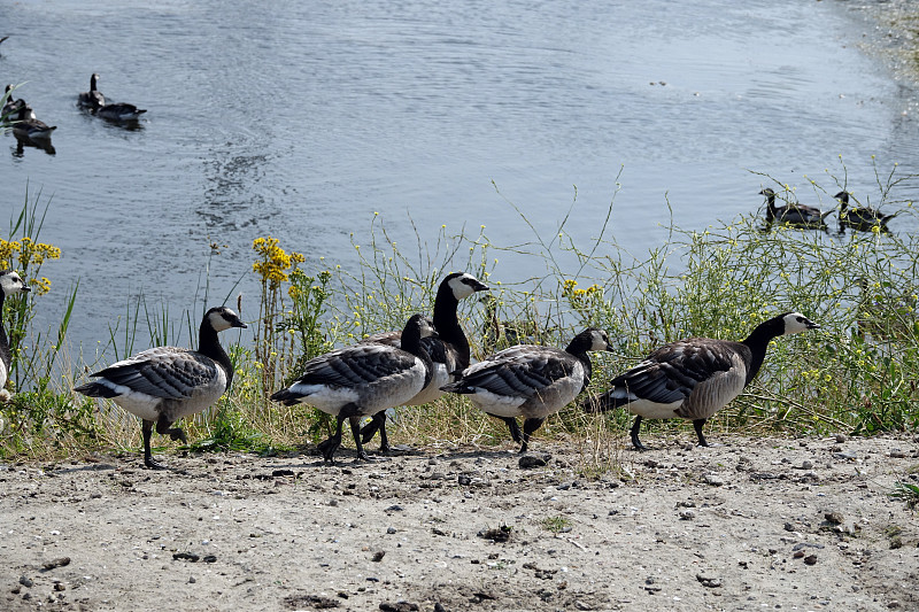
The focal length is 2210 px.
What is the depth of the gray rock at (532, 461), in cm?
1543.7
